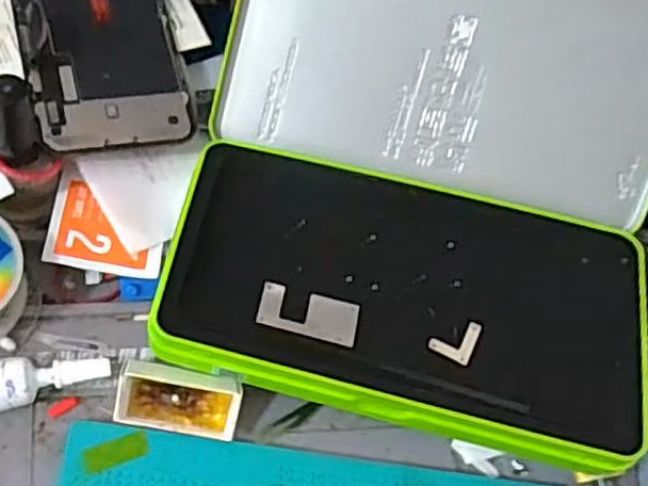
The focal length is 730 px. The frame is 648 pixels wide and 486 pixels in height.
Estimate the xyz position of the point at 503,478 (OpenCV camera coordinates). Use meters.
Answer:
(0.070, 0.096, 0.314)

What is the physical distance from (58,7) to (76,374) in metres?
0.172

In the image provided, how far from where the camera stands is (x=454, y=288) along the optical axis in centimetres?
32.3

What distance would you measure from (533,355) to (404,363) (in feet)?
0.167

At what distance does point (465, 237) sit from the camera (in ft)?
1.101

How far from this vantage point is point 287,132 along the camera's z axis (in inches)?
13.53

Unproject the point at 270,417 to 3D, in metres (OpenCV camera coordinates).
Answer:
(-0.023, 0.073, 0.303)

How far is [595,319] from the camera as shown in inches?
12.69

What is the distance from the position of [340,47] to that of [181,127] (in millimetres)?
78

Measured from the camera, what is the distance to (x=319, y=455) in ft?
0.971

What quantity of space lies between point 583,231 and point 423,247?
0.069 metres

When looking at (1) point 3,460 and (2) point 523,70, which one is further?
(2) point 523,70

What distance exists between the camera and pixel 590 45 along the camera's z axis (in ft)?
1.136

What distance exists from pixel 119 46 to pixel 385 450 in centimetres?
21.5

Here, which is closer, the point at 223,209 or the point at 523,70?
the point at 223,209

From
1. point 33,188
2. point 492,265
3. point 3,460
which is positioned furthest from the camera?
point 492,265

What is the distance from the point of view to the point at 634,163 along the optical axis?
0.355 metres

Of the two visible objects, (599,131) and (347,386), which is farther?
(599,131)

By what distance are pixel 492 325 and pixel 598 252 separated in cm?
6.0

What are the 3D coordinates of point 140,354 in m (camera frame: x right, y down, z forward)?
(-0.078, 0.048, 0.301)

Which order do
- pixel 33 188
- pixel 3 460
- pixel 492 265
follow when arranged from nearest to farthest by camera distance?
pixel 3 460 → pixel 33 188 → pixel 492 265

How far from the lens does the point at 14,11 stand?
32.2 centimetres

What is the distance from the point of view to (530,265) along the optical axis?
33.4 centimetres
